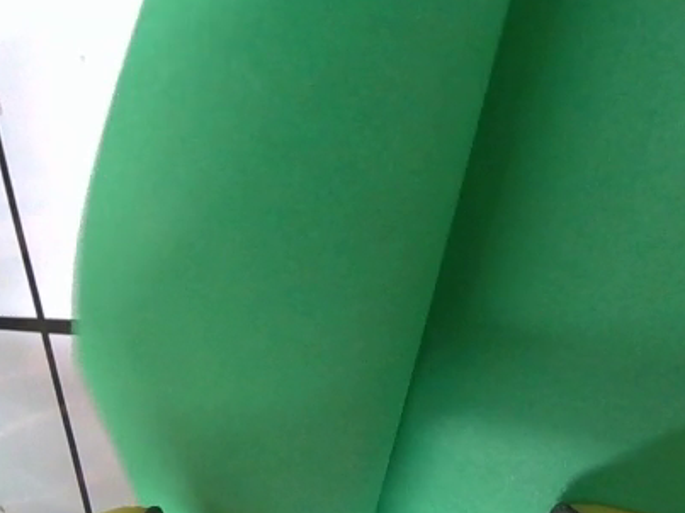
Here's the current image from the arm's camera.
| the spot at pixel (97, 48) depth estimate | 134 millimeters |
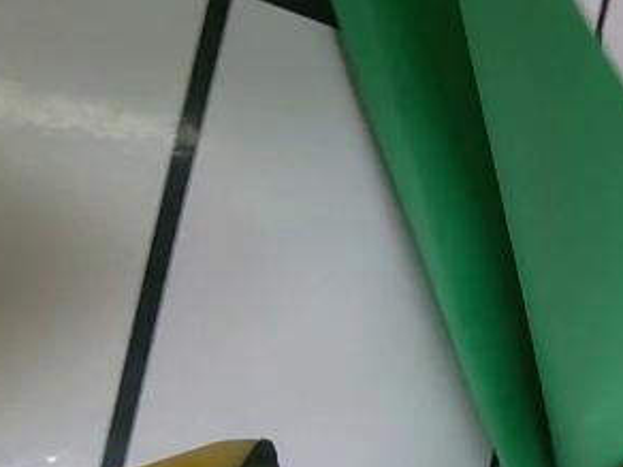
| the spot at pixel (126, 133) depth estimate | 113 millimeters |
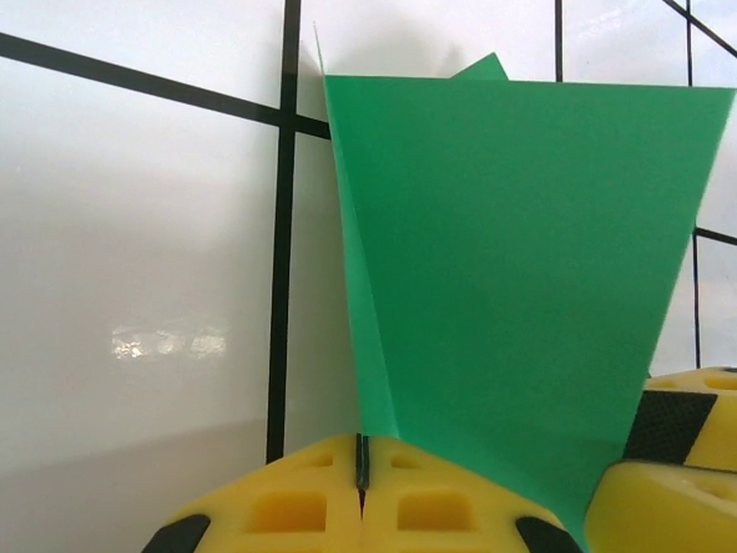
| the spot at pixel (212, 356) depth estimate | 96 millimeters |
